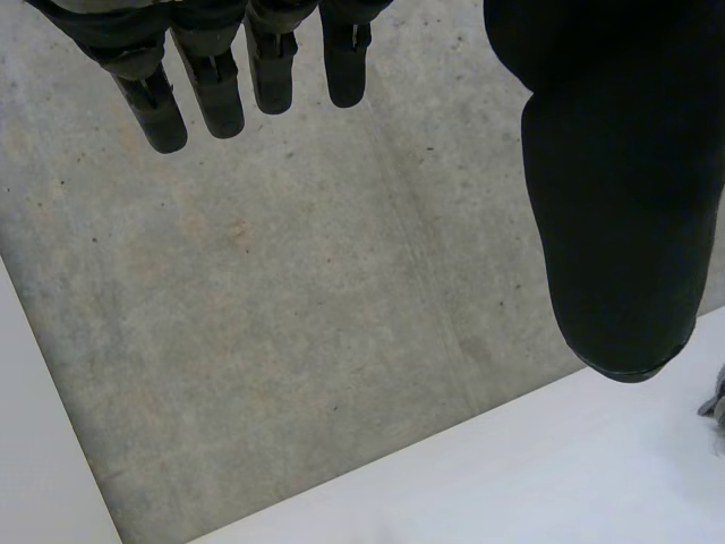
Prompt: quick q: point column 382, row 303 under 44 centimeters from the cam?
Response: no

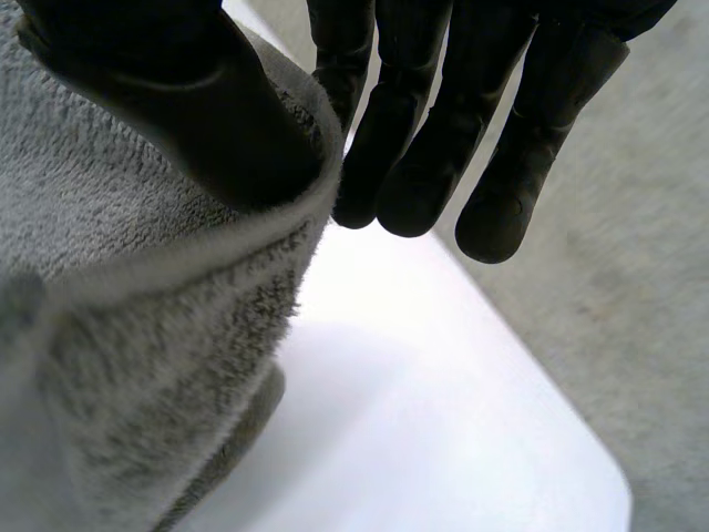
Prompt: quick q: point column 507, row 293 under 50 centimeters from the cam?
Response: no

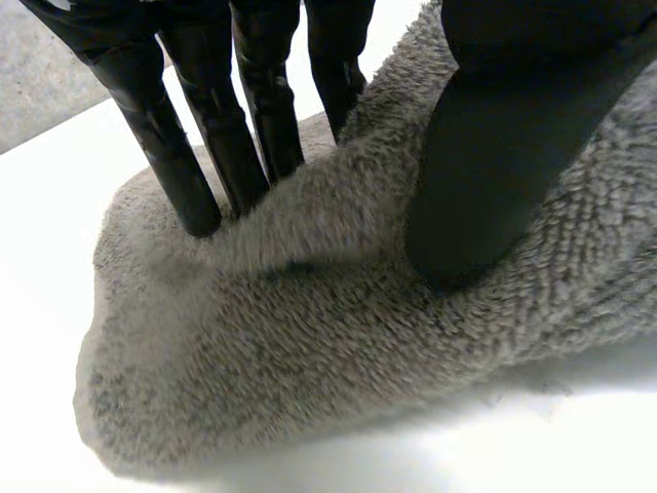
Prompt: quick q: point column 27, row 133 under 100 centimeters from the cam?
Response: yes

